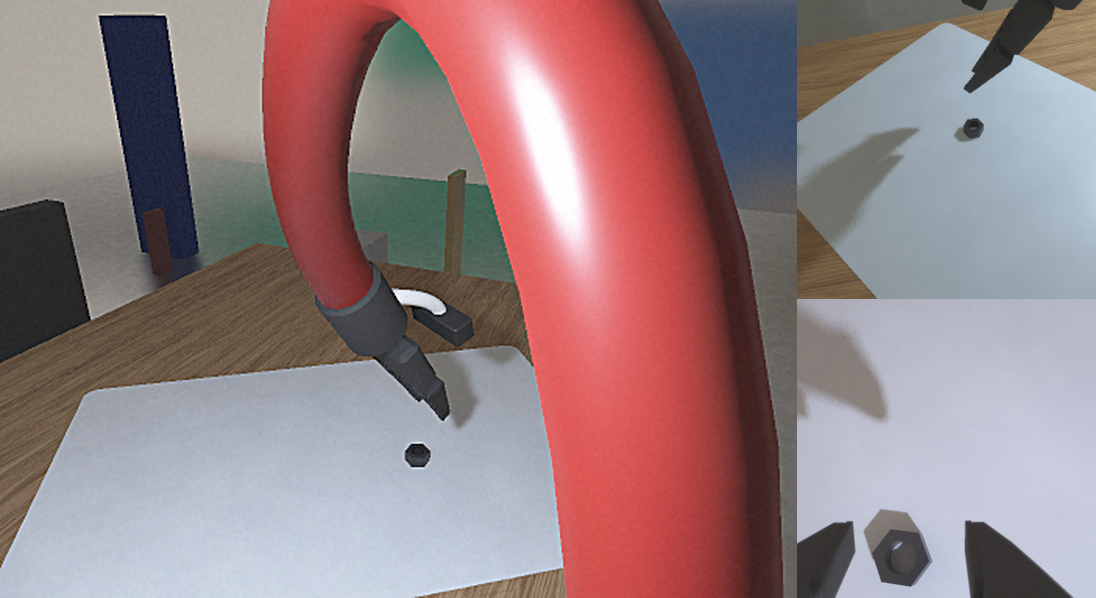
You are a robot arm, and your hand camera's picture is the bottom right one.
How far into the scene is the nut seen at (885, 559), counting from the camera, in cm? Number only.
17.2
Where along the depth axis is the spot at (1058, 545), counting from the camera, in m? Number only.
0.178
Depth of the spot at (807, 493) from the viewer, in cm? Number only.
19.7
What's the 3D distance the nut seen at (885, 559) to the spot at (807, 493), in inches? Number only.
2.5
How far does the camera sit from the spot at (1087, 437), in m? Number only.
0.195
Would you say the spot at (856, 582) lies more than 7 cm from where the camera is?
yes
